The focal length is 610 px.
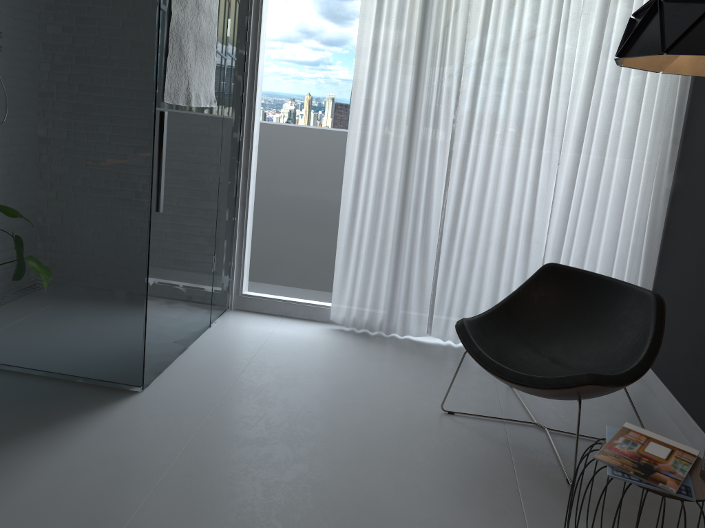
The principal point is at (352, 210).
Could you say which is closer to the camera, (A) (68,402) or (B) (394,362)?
(A) (68,402)

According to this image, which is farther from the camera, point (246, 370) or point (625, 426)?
point (246, 370)

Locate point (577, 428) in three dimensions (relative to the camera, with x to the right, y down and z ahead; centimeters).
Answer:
(88, 85, 236)

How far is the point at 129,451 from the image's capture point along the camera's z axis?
2.31m

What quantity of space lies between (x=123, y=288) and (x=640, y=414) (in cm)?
257

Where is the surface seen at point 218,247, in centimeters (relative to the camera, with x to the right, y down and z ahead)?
(-79, 22, 357)

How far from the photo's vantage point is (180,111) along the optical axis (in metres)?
2.80

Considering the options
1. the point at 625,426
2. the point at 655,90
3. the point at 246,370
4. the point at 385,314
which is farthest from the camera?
the point at 385,314

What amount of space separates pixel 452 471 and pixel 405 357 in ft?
3.51

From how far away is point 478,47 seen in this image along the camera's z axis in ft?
11.2

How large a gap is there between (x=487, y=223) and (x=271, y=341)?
4.69 ft

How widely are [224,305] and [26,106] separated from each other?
170 centimetres

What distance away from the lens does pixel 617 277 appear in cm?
352

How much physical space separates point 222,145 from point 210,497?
6.30 ft

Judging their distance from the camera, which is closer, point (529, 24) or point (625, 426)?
point (625, 426)

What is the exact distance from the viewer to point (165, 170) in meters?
2.72

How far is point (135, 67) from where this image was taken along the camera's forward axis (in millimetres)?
2537

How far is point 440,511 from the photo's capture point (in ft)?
7.05

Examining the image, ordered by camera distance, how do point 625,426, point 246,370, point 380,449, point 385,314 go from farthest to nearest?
point 385,314, point 246,370, point 380,449, point 625,426

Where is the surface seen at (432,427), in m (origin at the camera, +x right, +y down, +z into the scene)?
(0.35, 0.97, 2.71)

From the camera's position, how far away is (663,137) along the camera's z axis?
3371mm

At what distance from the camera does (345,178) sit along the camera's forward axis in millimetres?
3632

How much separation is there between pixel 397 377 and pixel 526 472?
2.95ft
